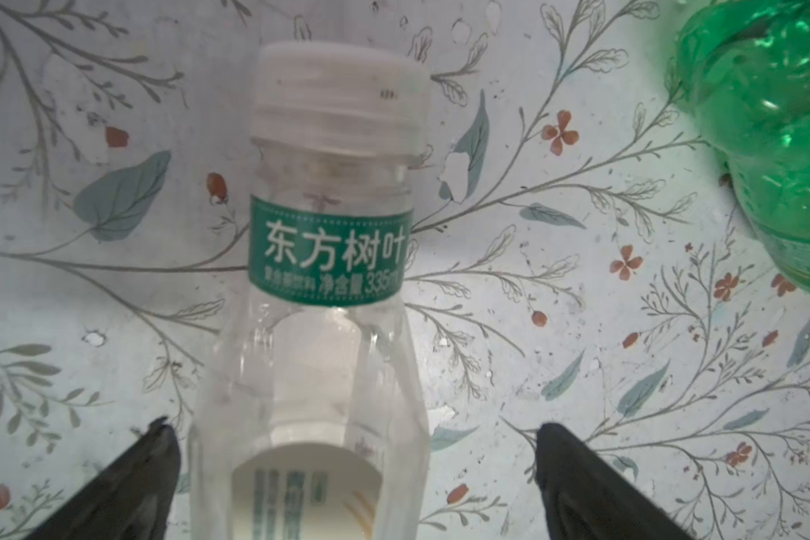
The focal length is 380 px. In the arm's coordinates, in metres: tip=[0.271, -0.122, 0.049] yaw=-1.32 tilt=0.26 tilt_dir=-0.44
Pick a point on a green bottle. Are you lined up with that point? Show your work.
Green bottle: at (806, 66)
Spot straight below the gripper: (336, 341)
Gap right in the image ≈ 0.122 m
Gap up in the image ≈ 0.086 m
Image right, in the arm's axes = (cos(yaw), sin(yaw)) = (cos(-1.32), sin(-1.32)) = (0.248, -0.969)
Image up, in the arm's axes = (-sin(yaw), cos(yaw)) = (0.969, 0.248)
Move = gap right × image right + gap up × image up = 0.122 × (0.248, -0.969) + 0.086 × (0.969, 0.248) = (0.114, -0.097) m
Goal = tip + move = (0.271, -0.122) + (0.114, -0.097) = (0.385, -0.219) m
Length of the move = √(0.114² + (-0.097)²) = 0.150 m
Lined up (within 0.02 m)? 0.150 ≥ 0.02, so no
